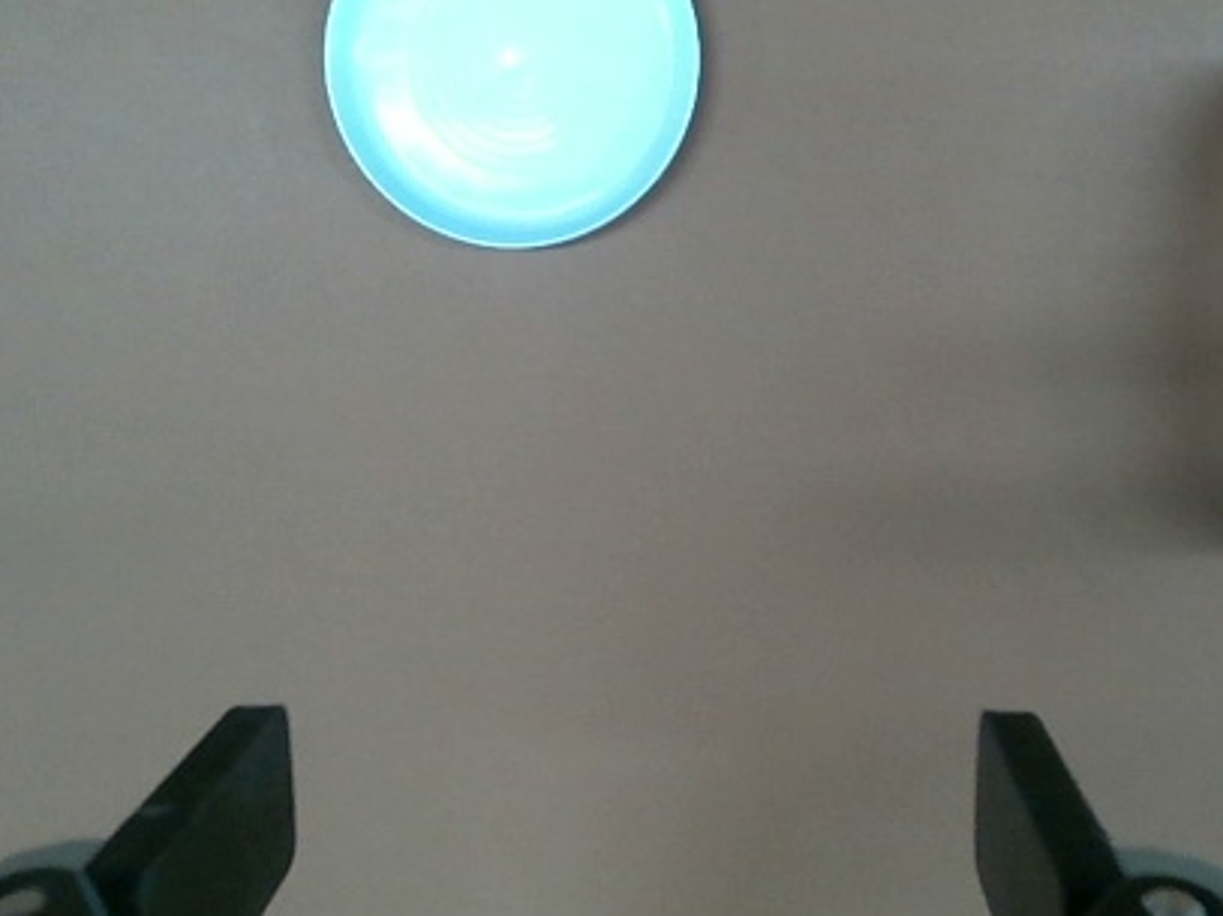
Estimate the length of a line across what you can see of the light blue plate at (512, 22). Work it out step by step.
Physical span ~ 18.5 cm
Opposite edges: (326, 58), (698, 58)
Apparent span = 698 - 326 = 372 px
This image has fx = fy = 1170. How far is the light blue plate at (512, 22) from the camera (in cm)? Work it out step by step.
Distance = focal length * physical span / apparent span = 1170 * 18.5 / 372 = 58.2 cm
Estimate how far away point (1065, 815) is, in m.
0.12
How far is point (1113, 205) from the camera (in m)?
0.60
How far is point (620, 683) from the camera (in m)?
0.62
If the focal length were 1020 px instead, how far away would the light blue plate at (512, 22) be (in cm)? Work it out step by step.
Distance = focal length * physical span / apparent span = 1020 * 18.5 / 372 = 50.7 cm
